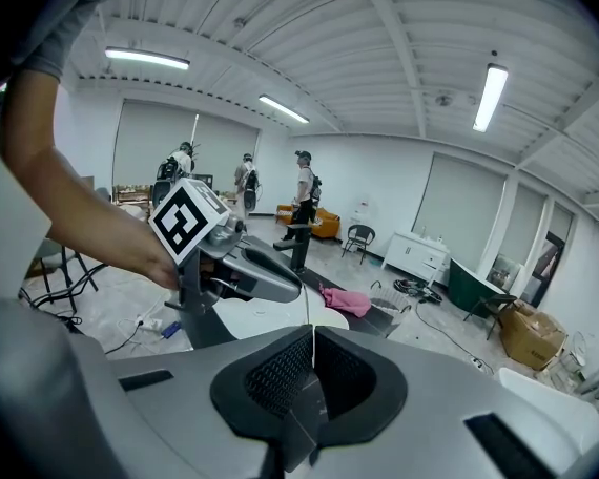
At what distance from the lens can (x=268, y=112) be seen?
3.577 meters

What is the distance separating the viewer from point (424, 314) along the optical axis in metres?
1.584

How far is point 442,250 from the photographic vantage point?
2056 millimetres

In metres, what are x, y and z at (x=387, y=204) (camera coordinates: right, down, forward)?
(1.883, -0.786, 3.116)

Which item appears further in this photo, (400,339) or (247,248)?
(400,339)

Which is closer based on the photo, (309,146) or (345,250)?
(345,250)

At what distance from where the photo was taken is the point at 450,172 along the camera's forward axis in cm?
222.9

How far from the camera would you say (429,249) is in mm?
2215

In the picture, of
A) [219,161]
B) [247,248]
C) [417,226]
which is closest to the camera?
[247,248]

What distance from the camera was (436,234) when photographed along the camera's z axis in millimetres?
2536

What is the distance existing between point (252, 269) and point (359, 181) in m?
3.839

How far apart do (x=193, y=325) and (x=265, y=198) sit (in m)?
4.889

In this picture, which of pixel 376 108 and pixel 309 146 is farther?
pixel 309 146

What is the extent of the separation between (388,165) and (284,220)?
2919mm

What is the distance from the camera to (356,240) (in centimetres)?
310.2

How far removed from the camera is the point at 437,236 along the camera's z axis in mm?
2526

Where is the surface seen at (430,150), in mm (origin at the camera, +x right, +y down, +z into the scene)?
(2585, -1855, 2393)

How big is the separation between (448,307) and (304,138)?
5303 mm

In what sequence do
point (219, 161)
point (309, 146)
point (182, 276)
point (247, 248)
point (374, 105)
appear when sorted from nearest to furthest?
point (182, 276)
point (247, 248)
point (374, 105)
point (219, 161)
point (309, 146)

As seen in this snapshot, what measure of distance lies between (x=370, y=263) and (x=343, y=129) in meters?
3.218

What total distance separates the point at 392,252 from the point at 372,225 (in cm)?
89.7

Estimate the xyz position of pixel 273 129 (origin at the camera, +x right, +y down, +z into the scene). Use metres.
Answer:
(-0.810, -3.268, 4.260)

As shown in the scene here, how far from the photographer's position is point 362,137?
326.8 cm
